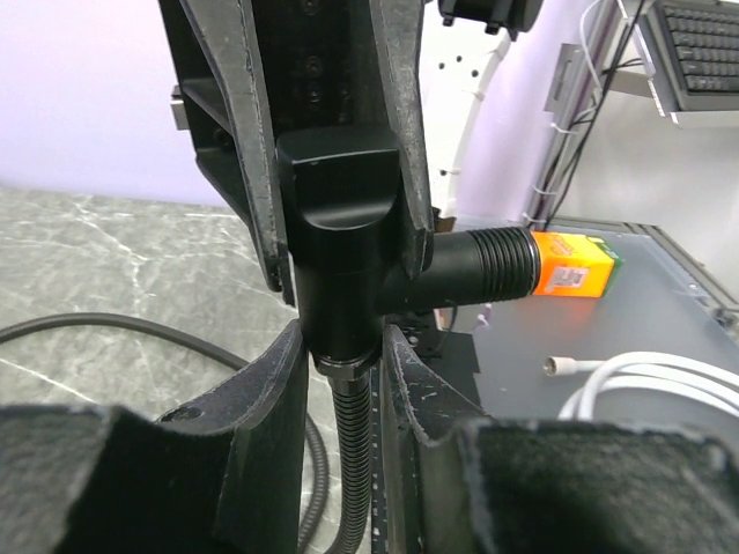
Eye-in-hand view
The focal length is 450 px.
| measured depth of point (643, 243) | 85 cm |
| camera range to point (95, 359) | 48 cm |
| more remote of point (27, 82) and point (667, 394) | Point (27, 82) |
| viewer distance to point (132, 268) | 61 cm |
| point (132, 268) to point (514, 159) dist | 64 cm |
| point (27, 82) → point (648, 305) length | 103 cm |
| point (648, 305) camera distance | 68 cm |
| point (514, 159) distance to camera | 80 cm |
